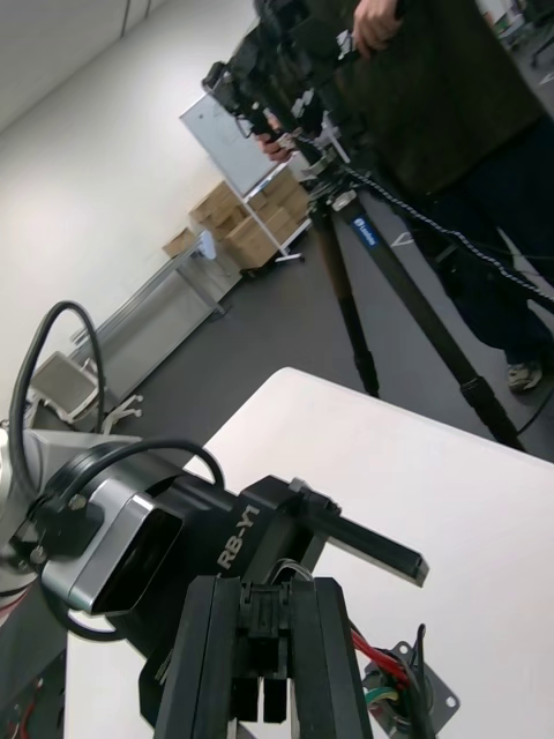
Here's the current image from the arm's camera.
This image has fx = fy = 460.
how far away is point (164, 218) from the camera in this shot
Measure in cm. Point (164, 218) appears at a camera distance of 510.4 cm.
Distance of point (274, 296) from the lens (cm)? Looking through the camera, point (274, 296) is about 440.9 cm away.
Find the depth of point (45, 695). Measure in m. Relative to the camera, point (45, 695) sits at a depth of 1.799 m.
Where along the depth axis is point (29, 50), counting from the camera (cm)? The distance between the lens and point (29, 50) is 377.3 cm.
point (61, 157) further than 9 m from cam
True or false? false
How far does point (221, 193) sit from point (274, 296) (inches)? The 3D distance between point (274, 296) and point (221, 193) comes to 61.5 in.
